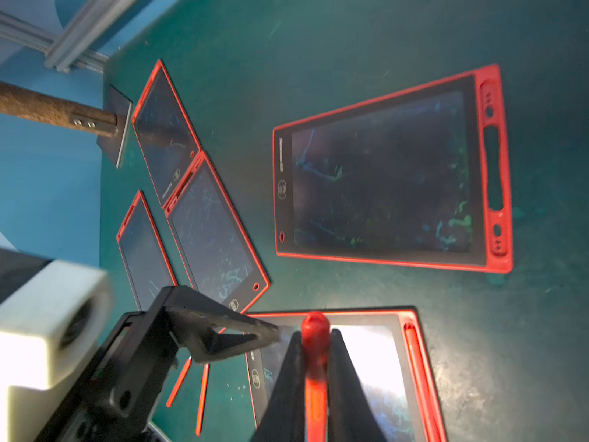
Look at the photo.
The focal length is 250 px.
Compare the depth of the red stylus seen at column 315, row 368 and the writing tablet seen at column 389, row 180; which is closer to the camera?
the red stylus
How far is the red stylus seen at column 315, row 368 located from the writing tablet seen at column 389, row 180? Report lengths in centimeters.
17.5 cm
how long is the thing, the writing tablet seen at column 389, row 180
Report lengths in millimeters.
225 mm
